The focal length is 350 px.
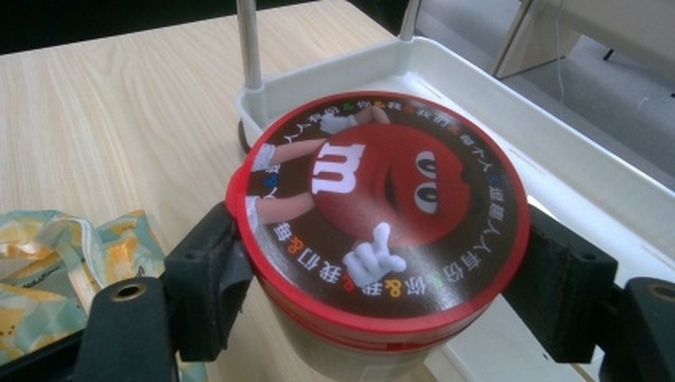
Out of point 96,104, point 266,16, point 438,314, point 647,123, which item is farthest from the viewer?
point 647,123

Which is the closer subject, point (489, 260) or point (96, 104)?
point (489, 260)

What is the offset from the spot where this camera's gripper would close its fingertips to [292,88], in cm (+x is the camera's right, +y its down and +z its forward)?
(-4.5, -9.0, 17.0)

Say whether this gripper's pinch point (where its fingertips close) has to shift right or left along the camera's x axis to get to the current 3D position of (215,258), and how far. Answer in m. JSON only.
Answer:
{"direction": "left", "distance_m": 0.033}

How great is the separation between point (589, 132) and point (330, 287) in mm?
1747

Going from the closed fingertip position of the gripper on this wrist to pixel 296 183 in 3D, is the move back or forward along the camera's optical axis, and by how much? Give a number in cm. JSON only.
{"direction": "back", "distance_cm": 3.2}

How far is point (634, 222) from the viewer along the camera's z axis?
25.4cm

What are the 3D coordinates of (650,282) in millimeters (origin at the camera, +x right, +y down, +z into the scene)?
(58, 17, 63)

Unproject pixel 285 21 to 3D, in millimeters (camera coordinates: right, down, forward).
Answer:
(-71, -237, 482)

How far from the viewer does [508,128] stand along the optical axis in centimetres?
30.0

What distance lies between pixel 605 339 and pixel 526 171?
0.786 ft

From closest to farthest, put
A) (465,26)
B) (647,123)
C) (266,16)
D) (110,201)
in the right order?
(110,201) < (266,16) < (647,123) < (465,26)

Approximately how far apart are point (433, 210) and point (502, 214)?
0.051 feet

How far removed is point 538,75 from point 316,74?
1.77m

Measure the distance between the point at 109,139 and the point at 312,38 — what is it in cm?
27.4

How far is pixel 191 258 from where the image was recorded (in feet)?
0.22

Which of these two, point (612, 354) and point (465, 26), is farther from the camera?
point (465, 26)

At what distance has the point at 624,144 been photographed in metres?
1.41

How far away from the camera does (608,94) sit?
1628mm

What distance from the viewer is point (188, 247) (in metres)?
0.07

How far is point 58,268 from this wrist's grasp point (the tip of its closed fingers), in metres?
0.20

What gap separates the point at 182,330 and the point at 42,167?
1.029 feet

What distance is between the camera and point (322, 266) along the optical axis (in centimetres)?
6.9

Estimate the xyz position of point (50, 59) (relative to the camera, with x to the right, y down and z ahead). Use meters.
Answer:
(-0.320, -0.146, 0.383)

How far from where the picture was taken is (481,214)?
0.08m

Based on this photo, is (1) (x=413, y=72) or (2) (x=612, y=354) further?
(1) (x=413, y=72)

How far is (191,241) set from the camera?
7.1cm
